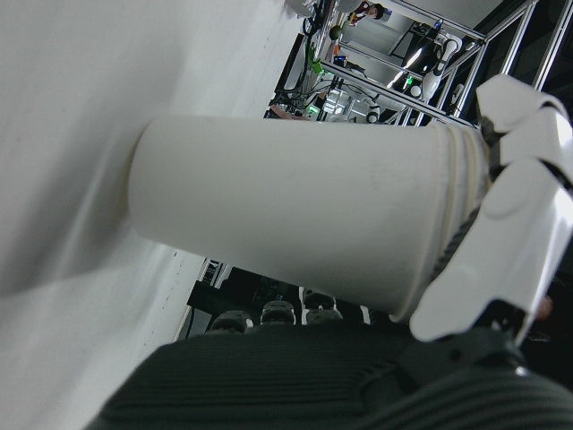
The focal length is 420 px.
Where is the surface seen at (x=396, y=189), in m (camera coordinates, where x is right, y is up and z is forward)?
(0.028, 0.007, 0.109)

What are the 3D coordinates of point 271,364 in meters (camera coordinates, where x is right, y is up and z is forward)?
(-0.003, -0.027, 0.077)

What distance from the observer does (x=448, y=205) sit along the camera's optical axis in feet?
0.346

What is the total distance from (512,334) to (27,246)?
11.6cm

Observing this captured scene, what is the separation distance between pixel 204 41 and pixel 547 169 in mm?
149

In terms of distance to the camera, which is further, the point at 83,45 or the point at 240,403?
the point at 83,45

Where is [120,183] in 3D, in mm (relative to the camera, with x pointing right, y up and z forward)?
(-62, 13, 154)

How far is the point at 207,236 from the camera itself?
142 mm

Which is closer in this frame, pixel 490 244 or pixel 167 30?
pixel 490 244

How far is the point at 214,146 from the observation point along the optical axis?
0.427 ft

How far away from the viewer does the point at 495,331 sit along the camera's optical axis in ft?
0.223

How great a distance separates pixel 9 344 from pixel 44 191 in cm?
5.0

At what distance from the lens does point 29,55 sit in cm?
8.4

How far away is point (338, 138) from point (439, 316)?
0.063m

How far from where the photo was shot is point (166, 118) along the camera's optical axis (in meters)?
0.157

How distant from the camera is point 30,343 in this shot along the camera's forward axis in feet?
0.446

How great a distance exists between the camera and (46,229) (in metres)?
0.117

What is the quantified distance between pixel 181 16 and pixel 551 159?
126mm

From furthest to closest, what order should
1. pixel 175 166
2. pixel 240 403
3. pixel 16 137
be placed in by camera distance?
pixel 175 166, pixel 16 137, pixel 240 403

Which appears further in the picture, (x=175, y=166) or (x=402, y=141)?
(x=175, y=166)

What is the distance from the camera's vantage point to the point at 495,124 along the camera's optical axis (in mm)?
98

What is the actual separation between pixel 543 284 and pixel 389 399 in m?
0.034

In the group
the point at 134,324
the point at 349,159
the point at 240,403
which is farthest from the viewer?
the point at 134,324
